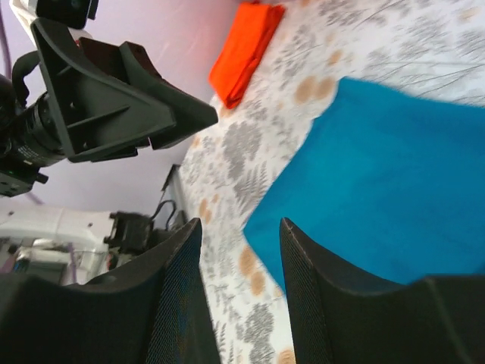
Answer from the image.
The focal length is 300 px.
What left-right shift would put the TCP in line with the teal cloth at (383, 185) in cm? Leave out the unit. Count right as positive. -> +11.1
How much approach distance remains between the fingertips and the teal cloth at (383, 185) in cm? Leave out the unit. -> 6.9
